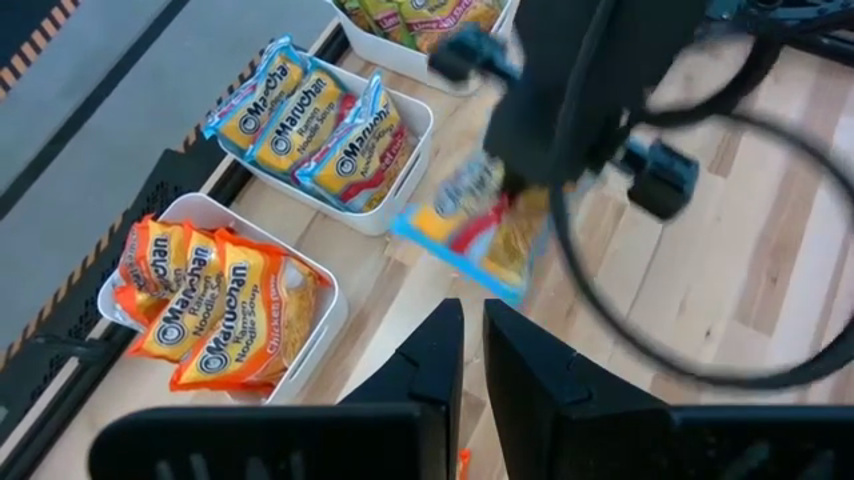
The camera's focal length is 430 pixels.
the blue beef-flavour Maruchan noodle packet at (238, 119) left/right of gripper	Left.
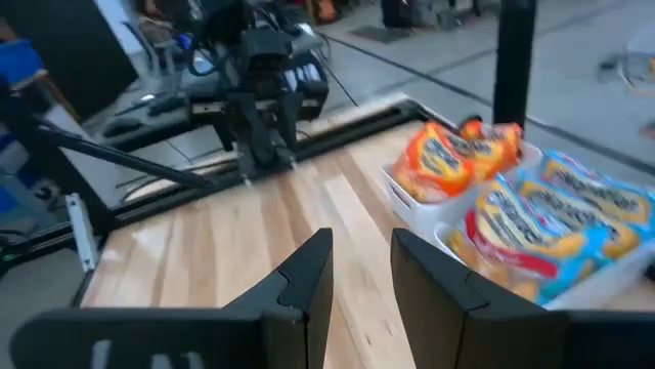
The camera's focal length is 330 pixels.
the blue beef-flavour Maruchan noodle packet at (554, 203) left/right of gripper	Right.
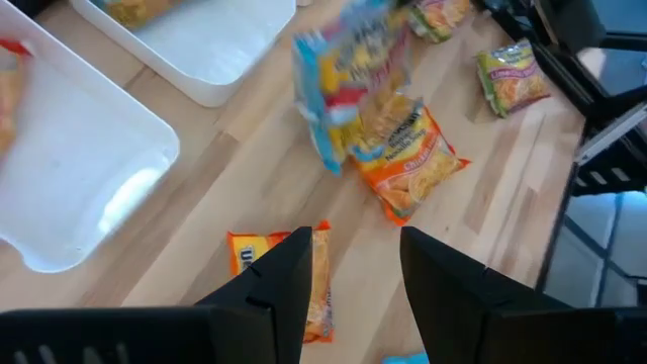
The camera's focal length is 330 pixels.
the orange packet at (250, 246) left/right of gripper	Left.
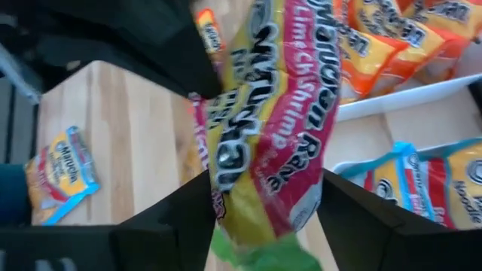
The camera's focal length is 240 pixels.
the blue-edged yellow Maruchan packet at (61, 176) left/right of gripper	Left.
